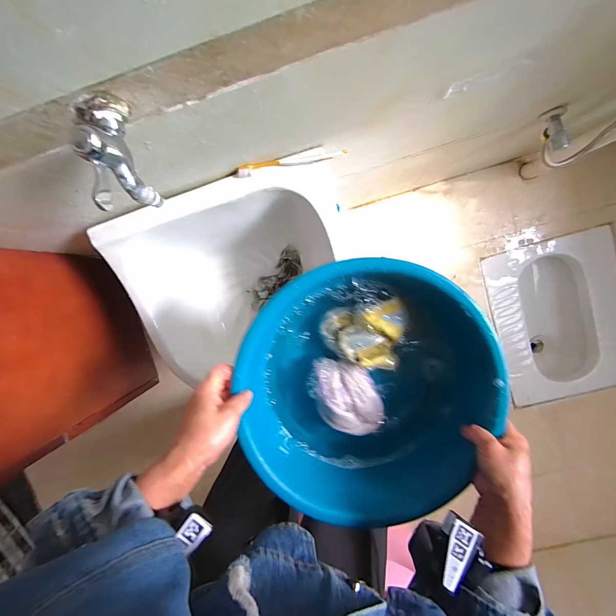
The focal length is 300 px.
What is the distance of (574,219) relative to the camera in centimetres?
107.5

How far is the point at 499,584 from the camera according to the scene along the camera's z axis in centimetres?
31.0

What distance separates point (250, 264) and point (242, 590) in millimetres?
699

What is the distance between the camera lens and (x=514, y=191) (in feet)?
3.445

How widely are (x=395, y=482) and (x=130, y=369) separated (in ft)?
2.124

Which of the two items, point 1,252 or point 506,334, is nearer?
point 1,252

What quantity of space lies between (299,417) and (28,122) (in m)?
0.475

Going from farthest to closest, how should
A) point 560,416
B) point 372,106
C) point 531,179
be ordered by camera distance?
point 560,416
point 531,179
point 372,106

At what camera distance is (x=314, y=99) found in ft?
1.180

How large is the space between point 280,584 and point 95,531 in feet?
0.559

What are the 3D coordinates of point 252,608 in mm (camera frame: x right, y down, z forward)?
(-38, 207, 208)

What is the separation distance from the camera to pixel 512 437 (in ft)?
1.217

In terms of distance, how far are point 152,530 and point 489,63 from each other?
627mm

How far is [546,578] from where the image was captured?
4.071ft

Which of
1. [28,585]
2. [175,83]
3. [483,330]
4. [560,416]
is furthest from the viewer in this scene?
[560,416]

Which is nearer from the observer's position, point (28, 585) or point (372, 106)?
point (28, 585)

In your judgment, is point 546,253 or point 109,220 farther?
point 546,253

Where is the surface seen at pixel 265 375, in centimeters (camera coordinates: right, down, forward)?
(-6.3, 10.0, 44.9)

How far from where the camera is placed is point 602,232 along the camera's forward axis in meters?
1.017

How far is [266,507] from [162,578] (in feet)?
1.189

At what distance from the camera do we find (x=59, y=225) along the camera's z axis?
51.1cm

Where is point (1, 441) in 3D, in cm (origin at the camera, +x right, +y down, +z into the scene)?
(-47.5, 20.7, 46.7)

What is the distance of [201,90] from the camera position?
0.969ft
